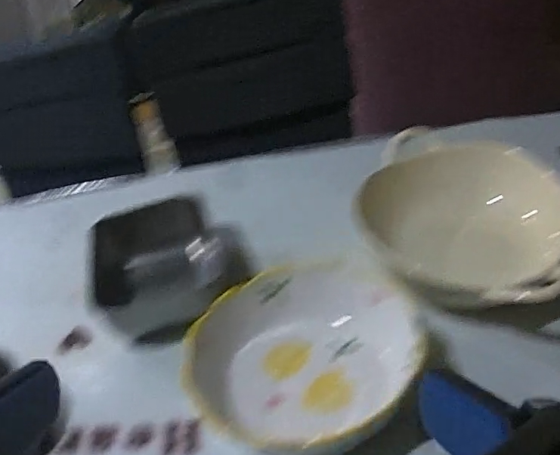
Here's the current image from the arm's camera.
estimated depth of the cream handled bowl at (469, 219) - 18 inches
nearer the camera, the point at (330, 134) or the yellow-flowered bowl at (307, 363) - the yellow-flowered bowl at (307, 363)
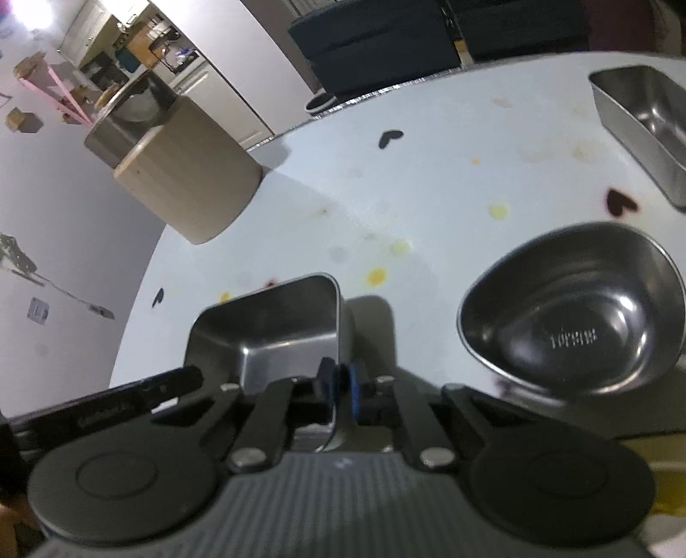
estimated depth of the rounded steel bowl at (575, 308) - 5 inches
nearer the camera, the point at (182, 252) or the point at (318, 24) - the point at (182, 252)
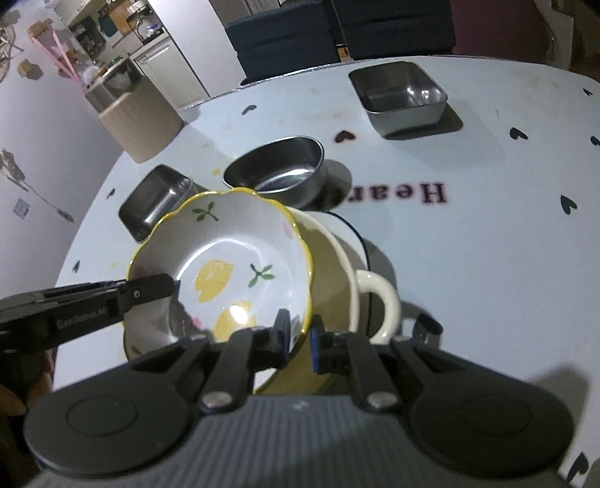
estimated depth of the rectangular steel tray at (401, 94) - 13 inches
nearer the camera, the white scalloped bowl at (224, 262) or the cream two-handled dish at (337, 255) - the cream two-handled dish
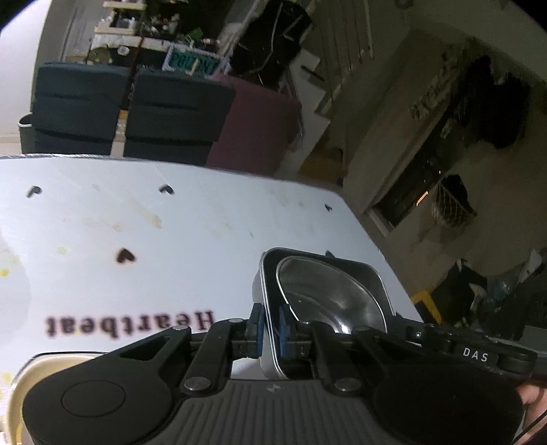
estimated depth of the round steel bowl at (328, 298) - 8 inches
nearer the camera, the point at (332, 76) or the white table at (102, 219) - the white table at (102, 219)
